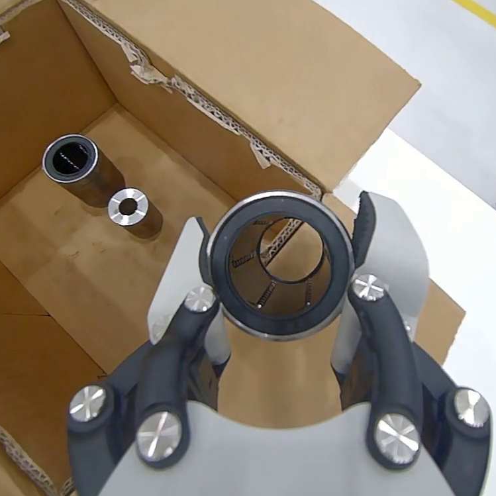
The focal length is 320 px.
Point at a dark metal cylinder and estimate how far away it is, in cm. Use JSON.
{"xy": [83, 180], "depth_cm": 29.2}
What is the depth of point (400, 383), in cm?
6.6
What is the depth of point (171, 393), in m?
0.07
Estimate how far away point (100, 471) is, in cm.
5.8
